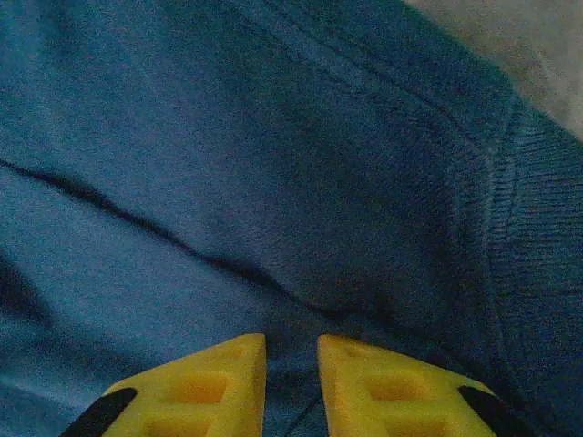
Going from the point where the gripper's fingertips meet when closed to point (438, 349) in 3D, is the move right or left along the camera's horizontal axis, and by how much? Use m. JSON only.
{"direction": "right", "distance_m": 0.032}

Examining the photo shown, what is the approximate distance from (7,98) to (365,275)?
0.343 feet

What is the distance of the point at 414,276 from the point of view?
0.08 metres

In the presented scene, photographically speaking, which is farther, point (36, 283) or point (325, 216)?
point (36, 283)

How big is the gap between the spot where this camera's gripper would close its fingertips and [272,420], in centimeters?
2.4

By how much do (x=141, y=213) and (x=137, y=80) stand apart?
1.31 inches

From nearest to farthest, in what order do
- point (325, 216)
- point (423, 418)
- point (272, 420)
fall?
1. point (423, 418)
2. point (325, 216)
3. point (272, 420)

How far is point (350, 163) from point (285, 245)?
23 millimetres

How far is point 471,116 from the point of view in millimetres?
61

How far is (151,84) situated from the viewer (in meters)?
0.08

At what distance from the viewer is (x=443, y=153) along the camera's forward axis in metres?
0.07

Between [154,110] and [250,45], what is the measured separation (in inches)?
1.12

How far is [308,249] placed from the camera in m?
0.08

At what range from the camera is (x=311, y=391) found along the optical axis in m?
0.10

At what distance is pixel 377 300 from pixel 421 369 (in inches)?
0.66

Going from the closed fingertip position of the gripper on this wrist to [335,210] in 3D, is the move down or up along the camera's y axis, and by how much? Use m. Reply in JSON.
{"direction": "up", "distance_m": 0.036}

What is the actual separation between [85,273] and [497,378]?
0.11 meters

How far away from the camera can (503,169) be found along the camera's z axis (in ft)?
0.20

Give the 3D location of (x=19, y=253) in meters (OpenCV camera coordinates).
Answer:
(-0.086, 0.012, 0.110)

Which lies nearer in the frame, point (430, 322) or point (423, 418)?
point (423, 418)

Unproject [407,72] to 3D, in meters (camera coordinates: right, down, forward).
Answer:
(0.020, -0.025, 0.063)

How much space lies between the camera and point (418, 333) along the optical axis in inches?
3.20

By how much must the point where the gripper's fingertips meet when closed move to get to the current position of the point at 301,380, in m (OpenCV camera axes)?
(0.001, 0.010, 0.003)

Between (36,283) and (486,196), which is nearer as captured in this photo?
(486,196)

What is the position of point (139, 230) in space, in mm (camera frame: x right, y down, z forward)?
(-42, 4, 95)

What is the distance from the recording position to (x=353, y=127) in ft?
0.23

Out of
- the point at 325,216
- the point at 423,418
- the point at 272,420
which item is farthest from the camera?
the point at 272,420
